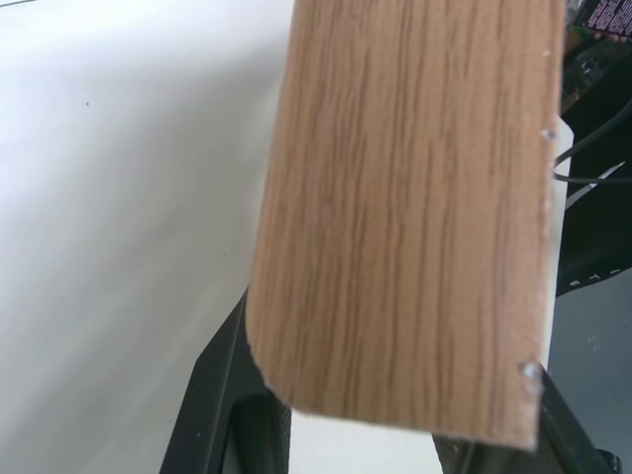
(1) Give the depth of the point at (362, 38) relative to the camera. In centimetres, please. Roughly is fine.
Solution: 6 centimetres
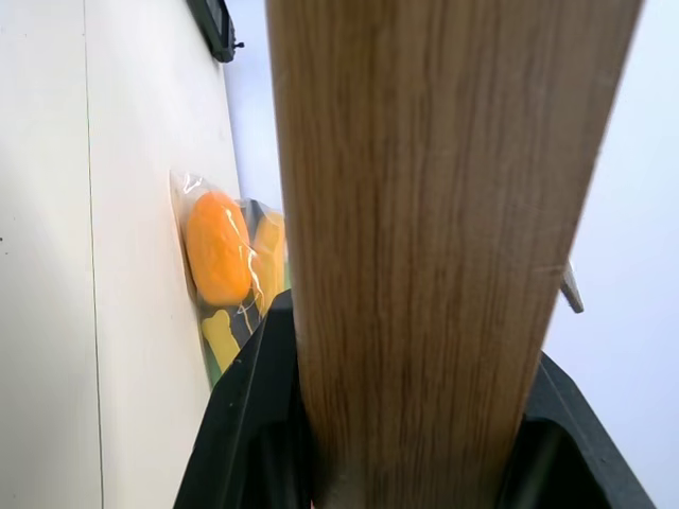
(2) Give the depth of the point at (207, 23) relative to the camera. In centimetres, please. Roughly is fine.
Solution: 56 centimetres
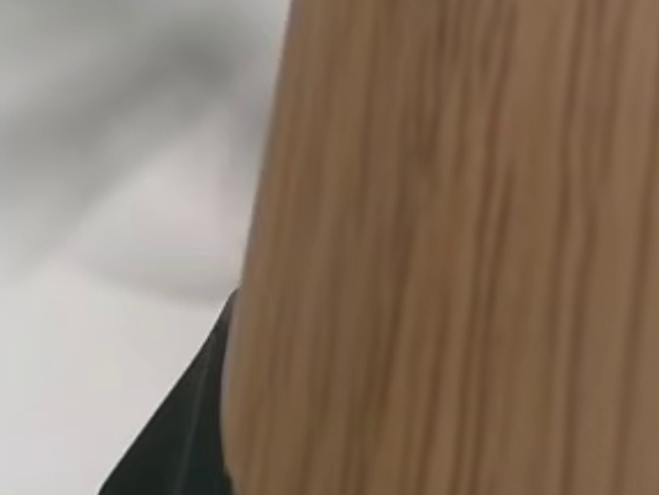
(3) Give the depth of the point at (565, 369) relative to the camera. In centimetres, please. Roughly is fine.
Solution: 5 centimetres
